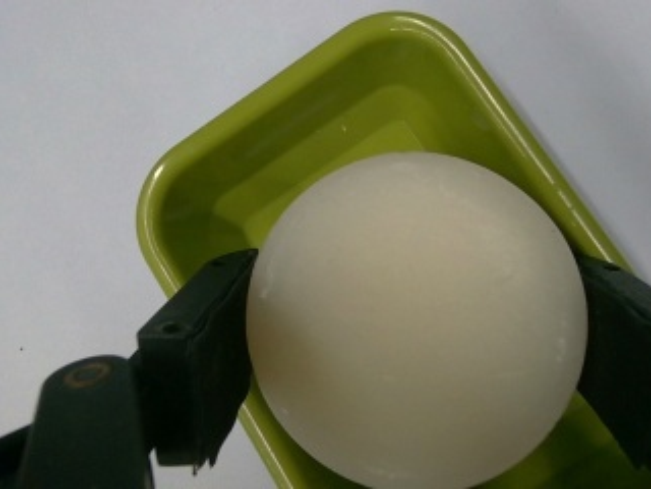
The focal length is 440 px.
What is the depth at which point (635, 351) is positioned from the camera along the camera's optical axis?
0.064 m

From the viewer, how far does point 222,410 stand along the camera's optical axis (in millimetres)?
73

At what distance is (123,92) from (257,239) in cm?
7.1

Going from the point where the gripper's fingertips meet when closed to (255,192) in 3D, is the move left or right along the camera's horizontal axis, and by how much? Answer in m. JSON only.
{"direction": "left", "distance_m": 0.038}

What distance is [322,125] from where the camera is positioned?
4.76 inches

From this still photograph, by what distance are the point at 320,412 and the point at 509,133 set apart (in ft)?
0.227

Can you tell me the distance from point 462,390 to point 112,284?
4.86 inches

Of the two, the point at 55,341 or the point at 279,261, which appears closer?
the point at 279,261

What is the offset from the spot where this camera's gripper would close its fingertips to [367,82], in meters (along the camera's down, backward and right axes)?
(-0.051, -0.003, -0.008)

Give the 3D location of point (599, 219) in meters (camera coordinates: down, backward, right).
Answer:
(-0.007, -0.120, 0.079)

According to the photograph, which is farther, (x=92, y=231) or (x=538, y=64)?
(x=92, y=231)

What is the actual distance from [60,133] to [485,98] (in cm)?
14.1

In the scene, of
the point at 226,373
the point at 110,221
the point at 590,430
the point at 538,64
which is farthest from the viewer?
the point at 110,221

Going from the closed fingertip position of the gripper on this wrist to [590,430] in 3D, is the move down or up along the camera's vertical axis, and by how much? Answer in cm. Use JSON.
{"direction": "down", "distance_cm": 3.9}

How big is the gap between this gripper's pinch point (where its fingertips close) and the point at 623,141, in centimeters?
7.8

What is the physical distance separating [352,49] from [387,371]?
2.91 inches

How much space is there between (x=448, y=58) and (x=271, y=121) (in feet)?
0.145

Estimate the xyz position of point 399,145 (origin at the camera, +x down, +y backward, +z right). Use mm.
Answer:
(-28, -125, 21)

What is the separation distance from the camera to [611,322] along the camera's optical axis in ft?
0.227

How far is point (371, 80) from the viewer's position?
0.114m

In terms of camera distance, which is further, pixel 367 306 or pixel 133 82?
pixel 133 82

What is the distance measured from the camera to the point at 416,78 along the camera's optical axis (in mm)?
111

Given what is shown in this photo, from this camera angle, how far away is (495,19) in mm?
130

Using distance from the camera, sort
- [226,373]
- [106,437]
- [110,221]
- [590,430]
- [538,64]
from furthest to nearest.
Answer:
1. [110,221]
2. [538,64]
3. [590,430]
4. [226,373]
5. [106,437]

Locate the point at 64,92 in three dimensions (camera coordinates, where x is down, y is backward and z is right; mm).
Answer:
(-52, -159, -90)

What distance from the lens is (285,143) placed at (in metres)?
0.120

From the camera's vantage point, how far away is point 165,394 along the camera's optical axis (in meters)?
0.065
